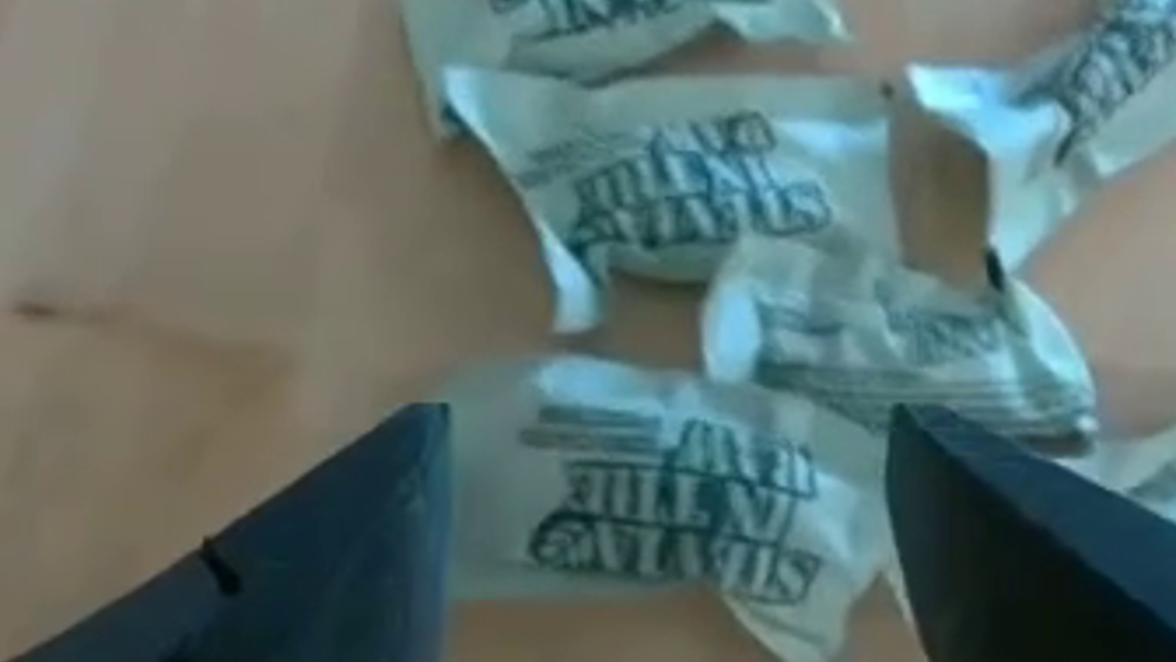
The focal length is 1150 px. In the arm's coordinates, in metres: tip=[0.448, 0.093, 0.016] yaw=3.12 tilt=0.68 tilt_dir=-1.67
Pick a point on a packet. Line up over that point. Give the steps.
Packet: at (677, 166)
Spot straight below the gripper: (684, 484)
Gap right in the image: about 0.000 m
Gap up in the image: about 0.038 m
Image right, in the arm's axes = (cos(yaw), sin(yaw)) = (cos(3.12), sin(3.12)) = (-1.000, 0.022)
Image up, in the arm's axes = (-sin(yaw), cos(yaw)) = (-0.022, -1.000)
Move = gap right * image right + gap up * image up = 0.000 * (-1.000, 0.022) + 0.038 * (-0.022, -1.000) = (-0.001, -0.038) m
Goal = tip + move = (0.448, 0.093) + (-0.001, -0.038) = (0.447, 0.055) m
Distance to move = sqrt((-0.001)^2 + (-0.038)^2) = 0.038 m
Already lined up (within 0.02 m)? 0.038 >= 0.02, so no
